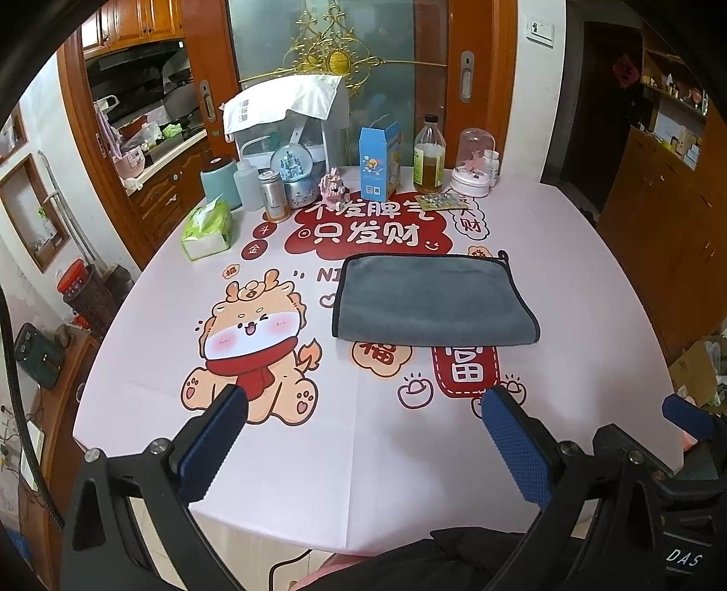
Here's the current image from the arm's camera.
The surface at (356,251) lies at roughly 50.9 centimeters from the camera.
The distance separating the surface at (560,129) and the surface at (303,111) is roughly 332.5 centimeters.
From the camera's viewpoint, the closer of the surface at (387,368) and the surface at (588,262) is the surface at (387,368).
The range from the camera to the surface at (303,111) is 50.0 centimeters.
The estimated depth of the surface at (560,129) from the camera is 210.4 centimeters.
